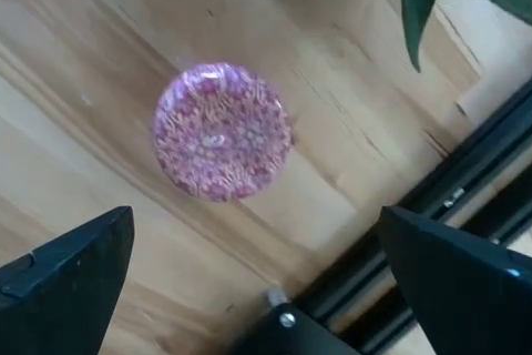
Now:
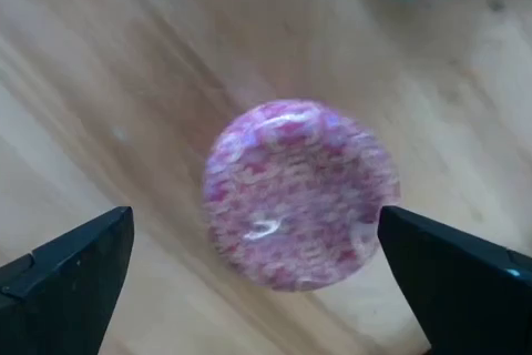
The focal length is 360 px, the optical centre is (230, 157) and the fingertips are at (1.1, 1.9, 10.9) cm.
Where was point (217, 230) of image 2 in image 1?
[164, 159]
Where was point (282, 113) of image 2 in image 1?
[200, 73]
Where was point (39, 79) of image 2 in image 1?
[20, 63]
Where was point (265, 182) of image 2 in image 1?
[194, 122]
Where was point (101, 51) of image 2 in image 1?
[64, 37]
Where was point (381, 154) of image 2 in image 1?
[271, 96]
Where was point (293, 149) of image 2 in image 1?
[209, 97]
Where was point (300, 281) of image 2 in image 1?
[229, 192]
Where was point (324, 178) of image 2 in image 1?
[234, 116]
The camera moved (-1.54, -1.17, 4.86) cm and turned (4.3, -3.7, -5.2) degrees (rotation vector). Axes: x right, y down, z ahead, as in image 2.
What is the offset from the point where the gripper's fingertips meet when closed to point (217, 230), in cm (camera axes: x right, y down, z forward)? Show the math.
Same point in image 1: (164, 159)
Lens distortion: small
With the camera's turn undone = (164, 159) rotated by (-4.3, 3.7, 5.2) degrees = (186, 181)
Parallax in y = 181 - 230 = -49 px
Pixels from centre = 181 - 157 = 24 px
Depth = (focal length * move down - pixels from centre * move ahead) / parallax = (360 * (-1.17) - 24 * 4.86) / (-49) = (-421.2 - 116.64) / (-49) = -537.84 / (-49) = 11.0 cm
Right of the camera = (x - centre x) * depth / focal length = (217 - 230) * 11.0 / 360 = -0.4 cm
Down from the camera = (y - centre y) * depth / focal length = (230 - 157) * 11.0 / 360 = 2.2 cm
From the fingertips = (right, down, depth) - fingertips = (-0.4, 2.2, 11.0) - (1.1, 1.9, 10.9) = (-1.5, 0.3, 0.1) cm
Between the fingers? yes
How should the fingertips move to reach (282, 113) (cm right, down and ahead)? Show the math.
Same point in image 1: (200, 73)
Lens distortion: small
With the camera's turn undone = (200, 73) rotated by (-4.3, 3.7, 5.2) degrees = (230, 100)
Parallax in x = 230 - 282 = -52 px
Pixels from centre = 230 - 230 = 0 px
Depth = (focal length * move right - pixels from centre * move ahead) / parallax = (360 * (-1.54) - 0 * 4.86) / (-52) = (-554.4 - 0) / (-52) = -554.4 / (-52) = 10.7 cm
Right of the camera = (x - centre x) * depth / focal length = (282 - 230) * 10.7 / 360 = 1.5 cm
Down from the camera = (y - centre y) * depth / focal length = (113 - 157) * 10.7 / 360 = -1.3 cm
From the fingertips = (right, down, depth) - fingertips = (1.5, -1.3, 10.7) - (1.1, 1.9, 10.9) = (0.4, -3.2, -0.2) cm
Between the fingers? no
